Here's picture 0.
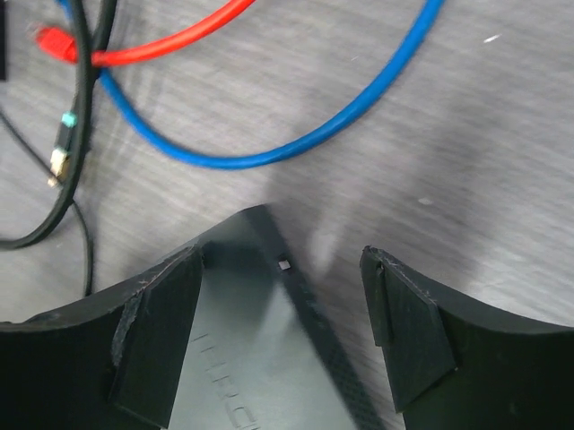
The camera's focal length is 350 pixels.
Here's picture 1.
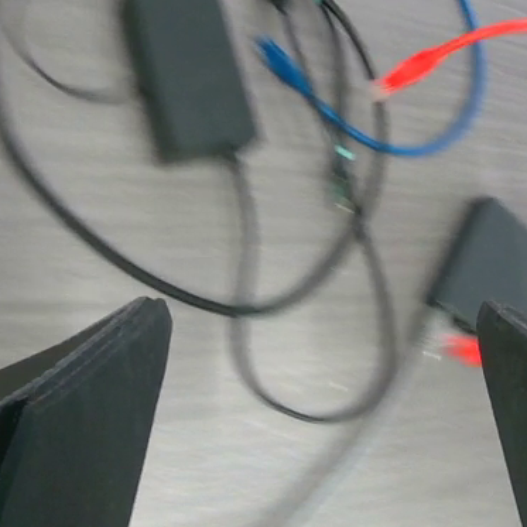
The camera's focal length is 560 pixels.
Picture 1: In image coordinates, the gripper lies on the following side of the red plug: left.
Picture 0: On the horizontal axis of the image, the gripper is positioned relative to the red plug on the right.
